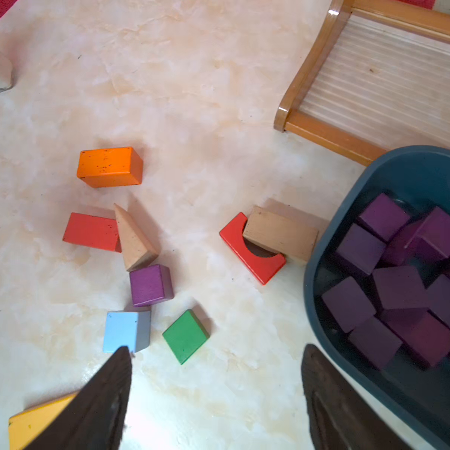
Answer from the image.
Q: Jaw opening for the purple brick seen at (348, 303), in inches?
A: 1.2 inches.
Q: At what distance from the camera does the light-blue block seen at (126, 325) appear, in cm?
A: 21.3 centimeters.
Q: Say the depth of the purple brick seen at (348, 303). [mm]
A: 195 millimeters.
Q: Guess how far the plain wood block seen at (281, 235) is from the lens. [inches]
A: 8.6 inches.
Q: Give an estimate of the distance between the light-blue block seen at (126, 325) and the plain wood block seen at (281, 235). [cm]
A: 15.1 centimeters.
